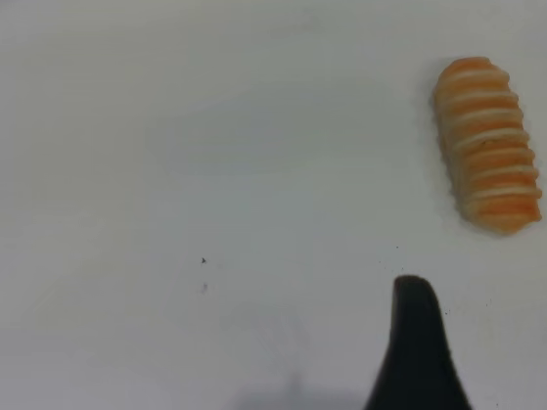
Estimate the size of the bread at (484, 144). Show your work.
Real size: about 14.8 cm
Edges: (461, 59), (510, 234)
Size in the image = sqrt((510 - 461)^2 + (234 - 59)^2) = 182 px
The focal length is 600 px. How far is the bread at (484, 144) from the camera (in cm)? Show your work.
Depth = focal length * real size / size in the image = 600 * 14.8 / 182 = 48.8 cm
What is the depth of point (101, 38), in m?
0.545
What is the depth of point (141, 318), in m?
0.457
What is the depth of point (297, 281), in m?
0.463
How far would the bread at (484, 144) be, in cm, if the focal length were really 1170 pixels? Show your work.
Depth = focal length * real size / size in the image = 1170 * 14.8 / 182 = 95.1 cm
